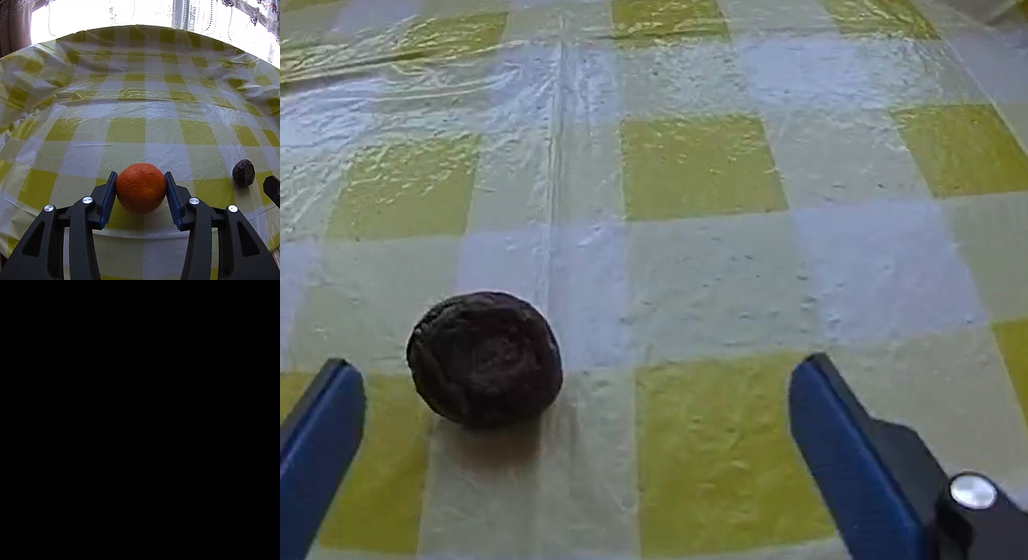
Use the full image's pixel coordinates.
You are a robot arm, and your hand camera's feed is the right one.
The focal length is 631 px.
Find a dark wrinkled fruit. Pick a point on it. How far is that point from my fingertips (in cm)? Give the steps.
Where the fingertips would meet: pixel (583, 376), depth ≈ 12.9 cm
Dark wrinkled fruit: pixel (485, 363), depth ≈ 15.6 cm
Ahead = object depth - fingertip depth = 15.6 - 12.9 = 2.7 cm
Right of the fingertips ≈ -2.5 cm
Down from the fingertips ≈ 0.4 cm
Total distance = √(ahead² + right² + down²) = √(2.7² + (-2.5)² + 0.4²) = 3.7 cm
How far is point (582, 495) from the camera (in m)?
0.148
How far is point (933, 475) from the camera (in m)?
0.074
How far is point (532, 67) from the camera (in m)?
0.287
